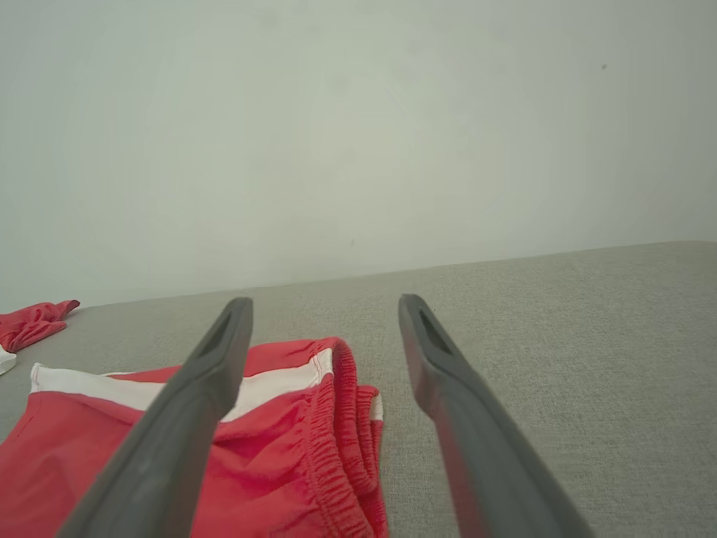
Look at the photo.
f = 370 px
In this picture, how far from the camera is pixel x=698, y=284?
The depth is 34.8cm.
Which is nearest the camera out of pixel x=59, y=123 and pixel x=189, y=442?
Pixel x=189, y=442 is closer to the camera.
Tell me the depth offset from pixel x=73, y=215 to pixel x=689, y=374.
Close to -47.4cm.
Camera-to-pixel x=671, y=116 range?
It's roughly 52.2cm from the lens.
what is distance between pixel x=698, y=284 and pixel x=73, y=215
roughly 98.7cm
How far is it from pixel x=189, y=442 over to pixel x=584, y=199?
Somewhere around 64.8cm.
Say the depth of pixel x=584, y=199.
57.5cm, roughly.
